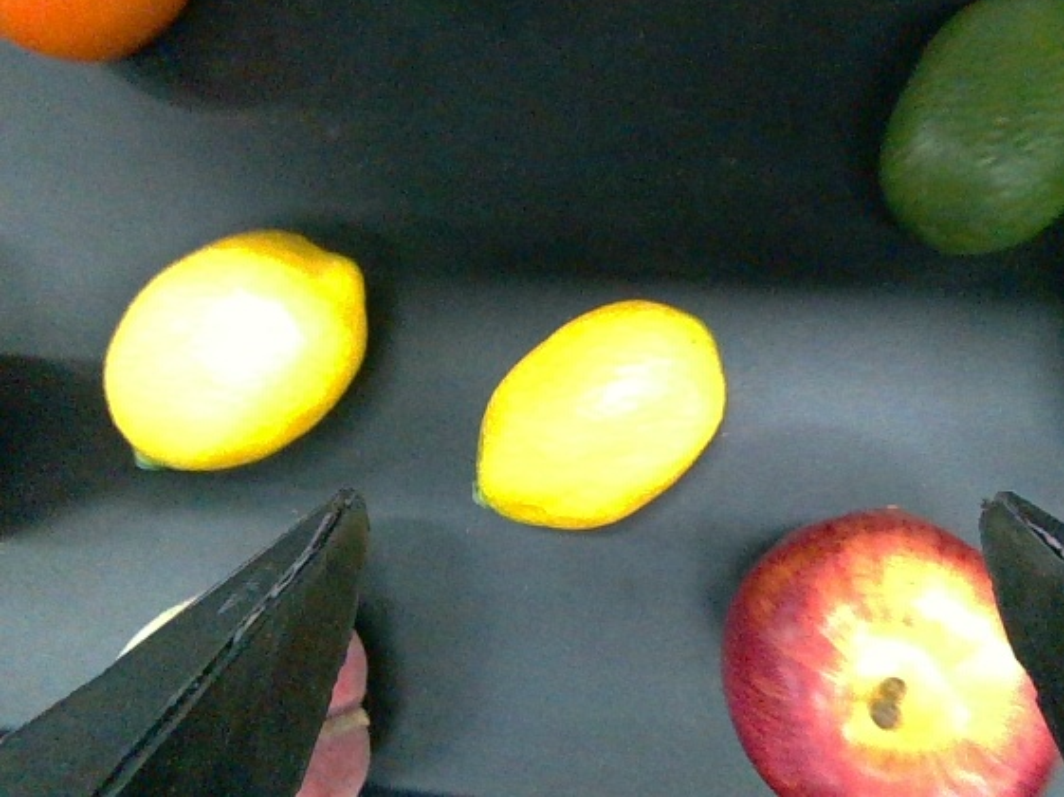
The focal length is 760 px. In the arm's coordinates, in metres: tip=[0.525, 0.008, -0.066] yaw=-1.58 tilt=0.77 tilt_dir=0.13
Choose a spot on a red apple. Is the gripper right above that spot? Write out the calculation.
Red apple: at (888, 655)
Where the gripper would land: (686, 527)
Gap right in the picture ≈ 0.046 m
Gap up in the picture ≈ -0.029 m
Picture right, in the arm's axes = (cos(yaw), sin(yaw)) = (cos(-1.58), sin(-1.58)) = (-0.009, -1.000)
Picture up, in the arm's axes = (-sin(yaw), cos(yaw)) = (1.000, -0.009)
Move = gap right · picture right + gap up · picture up = 0.046 · (-0.009, -1.000) + (-0.029) · (1.000, -0.009) = (-0.029, -0.046) m
New position = tip + move = (0.525, 0.008) + (-0.029, -0.046) = (0.496, -0.038) m
Distance to move = √((-0.029)² + (-0.046)²) = 0.054 m
Lined up (within 0.02 m)? 0.054 ≥ 0.02, so no
